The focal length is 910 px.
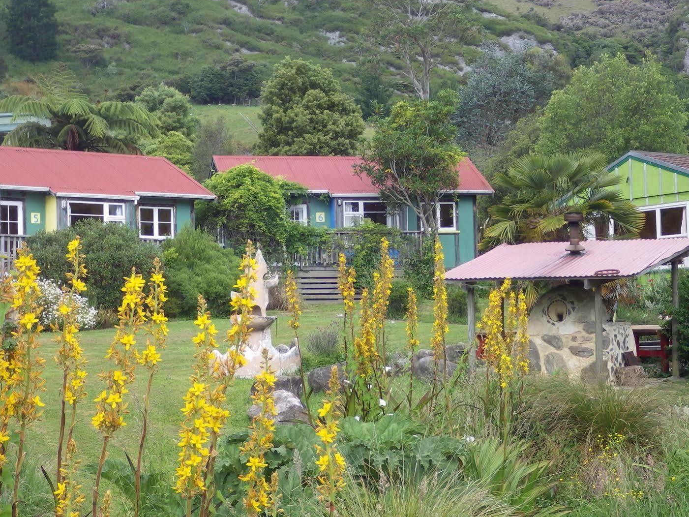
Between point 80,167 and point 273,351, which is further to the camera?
point 80,167

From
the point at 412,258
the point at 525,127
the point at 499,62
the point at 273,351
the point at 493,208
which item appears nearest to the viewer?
the point at 273,351

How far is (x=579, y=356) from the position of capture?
42.3 ft

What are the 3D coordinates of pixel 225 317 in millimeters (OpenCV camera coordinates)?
(-2733, 1360, 20945)

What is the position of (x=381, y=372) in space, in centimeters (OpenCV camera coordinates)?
(27, 84, 668)

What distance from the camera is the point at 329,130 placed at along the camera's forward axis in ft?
130

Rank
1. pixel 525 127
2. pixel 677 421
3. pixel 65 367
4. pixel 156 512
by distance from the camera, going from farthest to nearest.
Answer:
pixel 525 127 → pixel 677 421 → pixel 156 512 → pixel 65 367

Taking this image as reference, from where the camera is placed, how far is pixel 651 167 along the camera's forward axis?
26.4m

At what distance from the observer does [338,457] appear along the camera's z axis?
361 cm

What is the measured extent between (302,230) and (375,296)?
20207 millimetres

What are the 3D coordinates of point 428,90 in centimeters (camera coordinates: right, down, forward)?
(494, -995, 5402)

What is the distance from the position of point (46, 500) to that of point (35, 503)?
0.25 feet

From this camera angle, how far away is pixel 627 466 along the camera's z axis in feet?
22.3

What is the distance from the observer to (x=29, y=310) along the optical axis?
11.0 feet

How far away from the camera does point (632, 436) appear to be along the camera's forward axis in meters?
7.56

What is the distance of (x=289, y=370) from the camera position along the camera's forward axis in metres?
11.9

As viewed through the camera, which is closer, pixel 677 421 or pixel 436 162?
pixel 677 421

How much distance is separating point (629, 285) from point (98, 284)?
11354 mm

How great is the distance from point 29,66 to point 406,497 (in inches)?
3043

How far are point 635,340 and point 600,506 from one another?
9992 mm

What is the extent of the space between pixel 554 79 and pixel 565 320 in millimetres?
45028

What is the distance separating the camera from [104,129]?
3090cm
